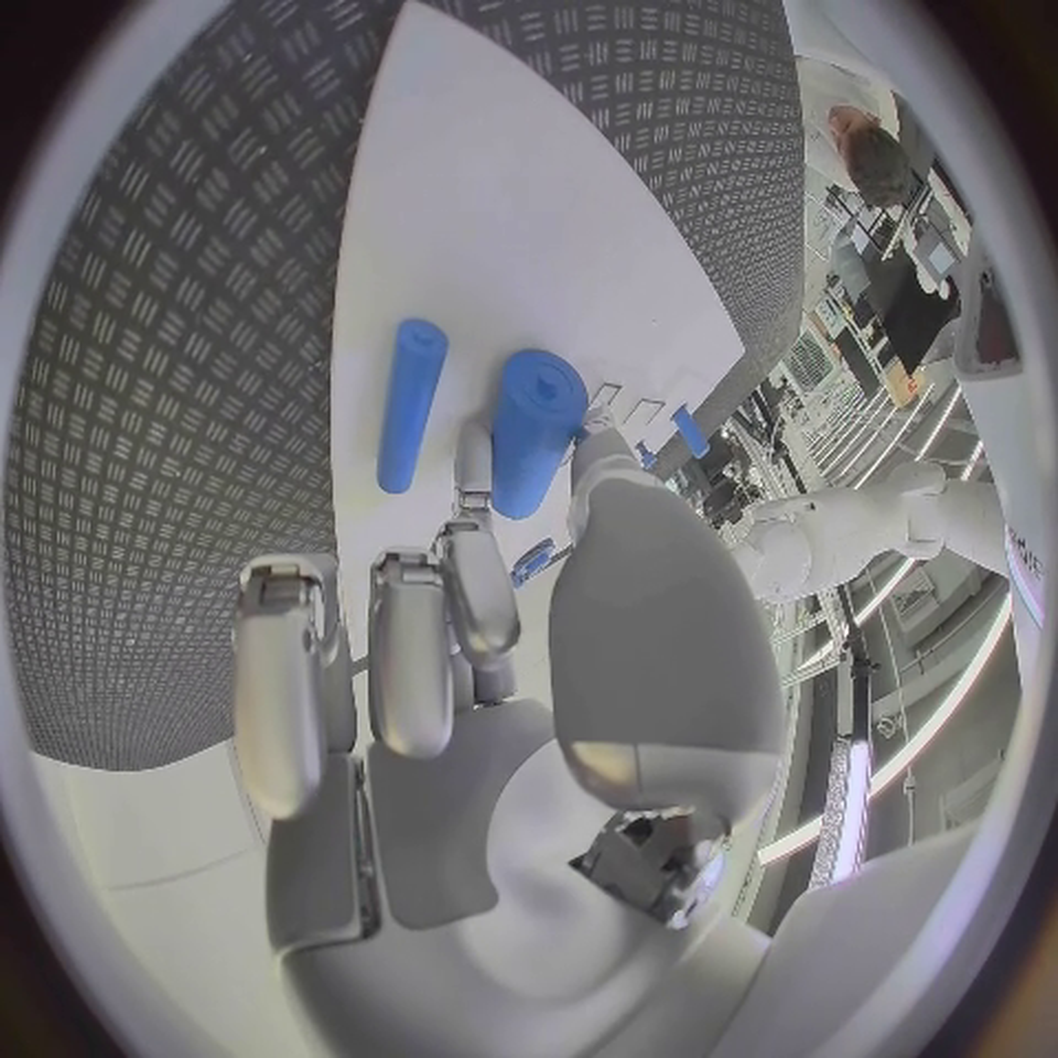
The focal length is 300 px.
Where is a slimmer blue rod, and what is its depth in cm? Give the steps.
Pixel: (411, 402)
Endpoints: (397, 492), (425, 320)
Span in the image = √((425 - 397)² + (492 - 320)²) = 174 px
Physical span ≈ 4.8 cm
Depth = focal length × physical span / span in the image = 300 × 4.8 / 174 = 8.3 cm
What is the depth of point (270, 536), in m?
0.10
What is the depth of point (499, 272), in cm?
7.8
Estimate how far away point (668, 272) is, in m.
0.11
